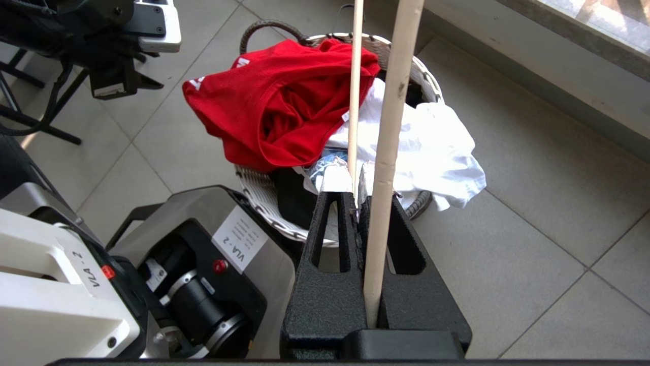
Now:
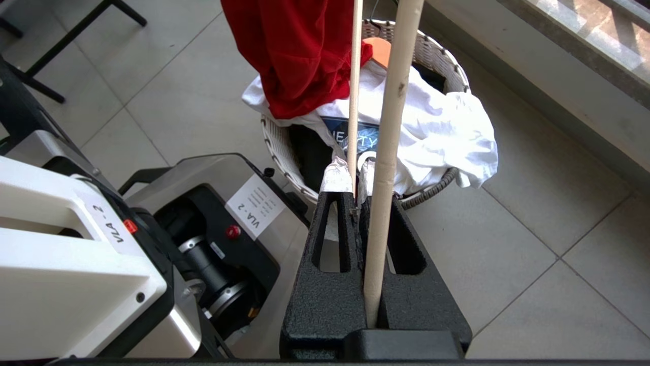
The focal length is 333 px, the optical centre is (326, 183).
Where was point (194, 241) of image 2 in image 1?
[190, 275]
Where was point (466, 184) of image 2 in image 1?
[444, 206]
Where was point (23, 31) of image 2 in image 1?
[44, 81]
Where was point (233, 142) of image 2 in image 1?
[232, 167]
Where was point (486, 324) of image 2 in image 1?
[507, 347]
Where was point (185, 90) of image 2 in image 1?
[184, 120]
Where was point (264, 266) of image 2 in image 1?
[252, 300]
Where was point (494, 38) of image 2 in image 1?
[485, 30]
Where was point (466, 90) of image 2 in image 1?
[437, 100]
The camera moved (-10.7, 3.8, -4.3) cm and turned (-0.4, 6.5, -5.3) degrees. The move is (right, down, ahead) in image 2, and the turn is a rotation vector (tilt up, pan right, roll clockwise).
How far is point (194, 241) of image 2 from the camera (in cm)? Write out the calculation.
In image 1: (190, 275)
Lens distortion: small
With the camera's turn undone = (190, 275) rotated by (0.4, -6.5, 5.3) degrees = (135, 262)
Disparity in x = 135 - 194 = -59 px
Pixels from centre = 135 - 326 = -191 px
Depth = (focal length * move right - pixels from centre * move ahead) / disparity = (333 * (-10.7) - (-191) * (-4.3)) / (-59) = (-3563.1 - 821.3) / (-59) = -4384.4 / (-59) = 74.3 cm
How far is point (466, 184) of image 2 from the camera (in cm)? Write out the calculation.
In image 1: (444, 206)
Lens distortion: small
With the camera's turn undone = (444, 206) rotated by (0.4, -6.5, 5.3) degrees = (401, 212)
Disparity in x = 401 - 466 = -65 px
Pixels from centre = 401 - 326 = 75 px
Depth = (focal length * move right - pixels from centre * move ahead) / disparity = (333 * (-10.7) - 75 * (-4.3)) / (-65) = (-3563.1 - (-322.5)) / (-65) = -3240.6 / (-65) = 49.9 cm
